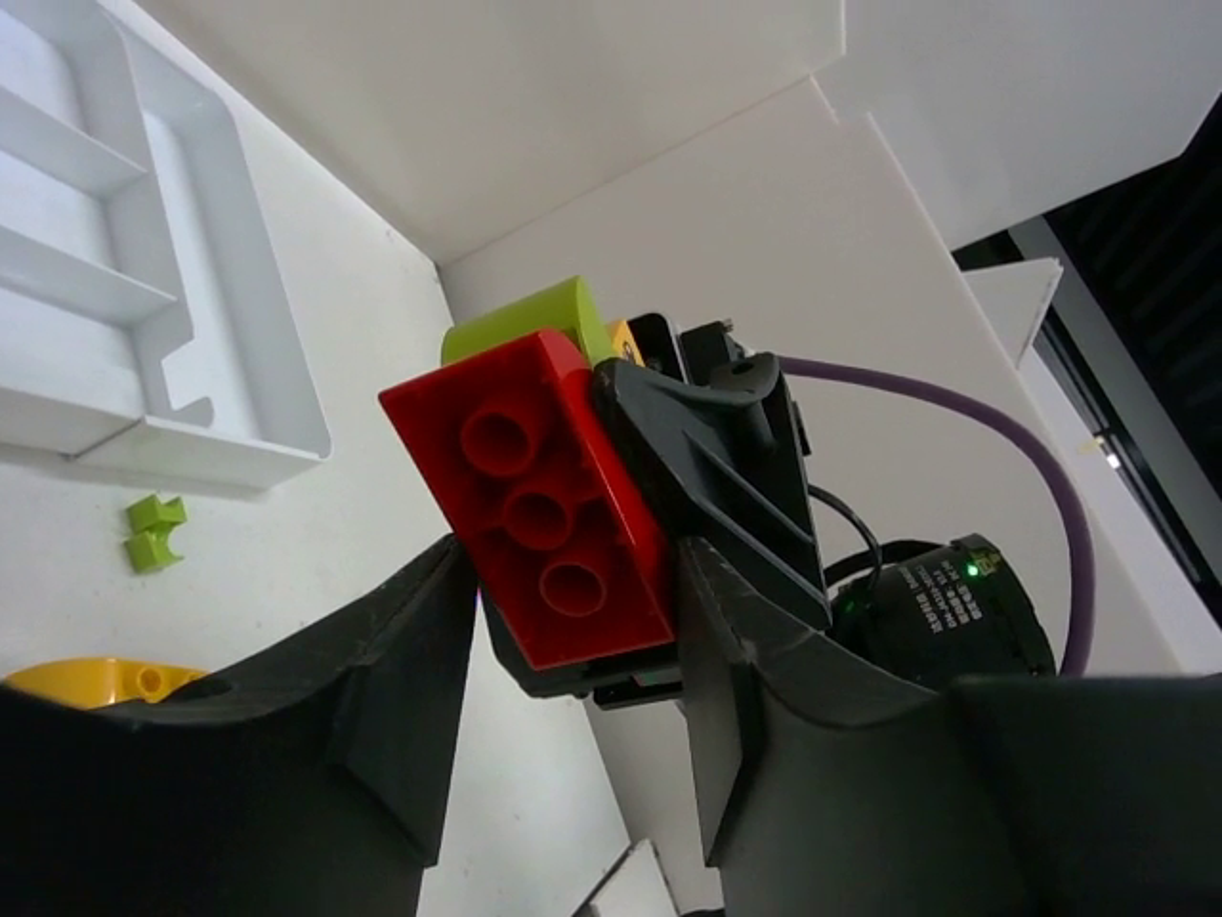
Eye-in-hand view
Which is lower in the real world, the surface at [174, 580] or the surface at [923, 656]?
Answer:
It's the surface at [174, 580].
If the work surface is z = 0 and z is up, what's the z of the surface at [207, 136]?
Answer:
It's 24 millimetres up.
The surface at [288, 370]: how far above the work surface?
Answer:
It's 33 millimetres up.
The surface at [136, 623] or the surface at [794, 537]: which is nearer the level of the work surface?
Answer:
It's the surface at [136, 623].
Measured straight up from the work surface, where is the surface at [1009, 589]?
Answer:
It's 324 millimetres up.
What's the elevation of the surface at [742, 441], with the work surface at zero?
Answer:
It's 265 millimetres up.
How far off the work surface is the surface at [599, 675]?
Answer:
Its height is 209 millimetres.
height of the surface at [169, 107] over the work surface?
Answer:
Its height is 16 millimetres.
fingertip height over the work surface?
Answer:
The drop is 229 millimetres.
